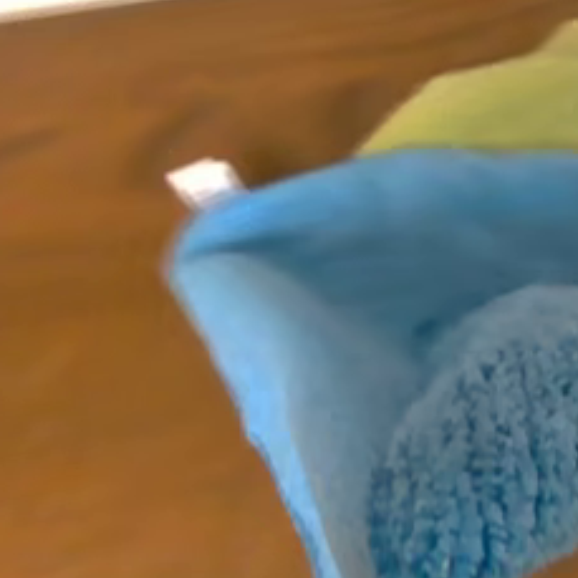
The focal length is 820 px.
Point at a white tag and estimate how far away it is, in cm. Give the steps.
Location: (205, 182)
Edges: (178, 196), (232, 169)
Span in the image = √((232 − 178)² + (196 − 169)²) = 60 px
Real span ≈ 2.7 cm
Depth = focal length × real span / span in the image = 820 × 2.7 / 60 = 36.9 cm
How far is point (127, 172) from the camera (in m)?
0.374
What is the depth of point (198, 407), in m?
0.346
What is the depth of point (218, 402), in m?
0.346
